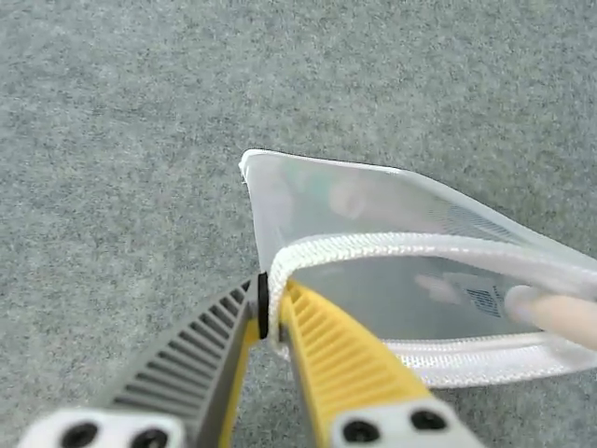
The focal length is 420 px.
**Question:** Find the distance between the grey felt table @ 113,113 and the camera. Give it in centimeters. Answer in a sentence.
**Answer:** The camera is separated from the grey felt table @ 113,113 by 30.4 centimeters.

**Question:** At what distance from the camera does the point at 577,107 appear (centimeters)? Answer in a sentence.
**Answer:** From where the picture was taken, the point at 577,107 is about 35.9 centimeters away.

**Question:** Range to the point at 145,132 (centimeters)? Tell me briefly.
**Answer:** The depth of the point at 145,132 is 30.5 centimeters.

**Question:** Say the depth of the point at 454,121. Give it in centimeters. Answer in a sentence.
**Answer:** The distance between the lens and the point at 454,121 is 34.1 centimeters.

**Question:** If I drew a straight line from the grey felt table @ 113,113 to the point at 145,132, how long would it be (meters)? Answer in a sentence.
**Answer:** In the real scene, the grey felt table @ 113,113 and the point at 145,132 are separated by 0.026 meters, point to point.

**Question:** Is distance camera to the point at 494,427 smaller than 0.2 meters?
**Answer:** no

